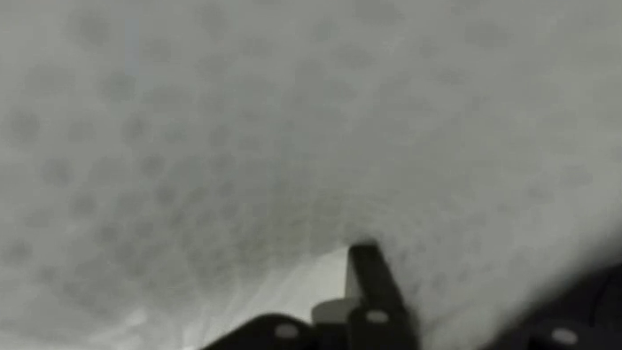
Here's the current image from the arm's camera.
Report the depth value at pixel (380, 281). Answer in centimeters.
Looks like 14.5 centimeters.
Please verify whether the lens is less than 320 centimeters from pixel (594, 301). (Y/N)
Y
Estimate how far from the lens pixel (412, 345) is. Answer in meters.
Pixel (412, 345) sits about 0.118 meters away.
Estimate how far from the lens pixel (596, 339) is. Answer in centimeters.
Roughly 12.1 centimeters.
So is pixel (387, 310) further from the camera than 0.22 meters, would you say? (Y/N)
N
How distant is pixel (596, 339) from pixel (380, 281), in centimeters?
It comes to 4.4 centimeters.
